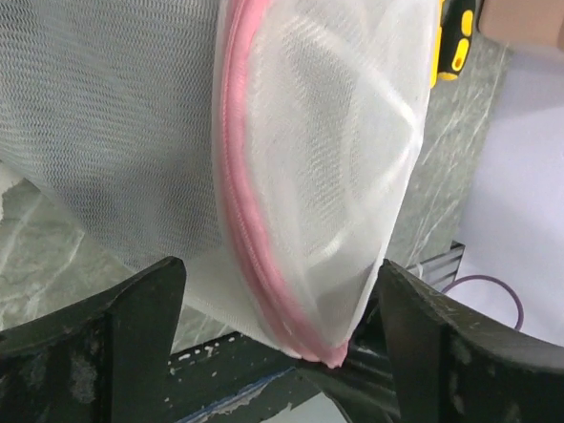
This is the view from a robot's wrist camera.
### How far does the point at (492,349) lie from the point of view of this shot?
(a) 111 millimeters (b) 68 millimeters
(b) 68 millimeters

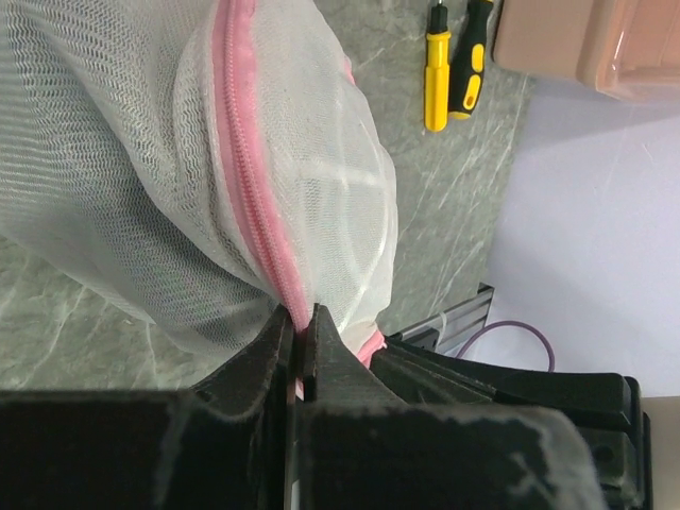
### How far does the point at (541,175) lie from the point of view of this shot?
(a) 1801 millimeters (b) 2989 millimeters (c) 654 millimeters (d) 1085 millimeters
(c) 654 millimeters

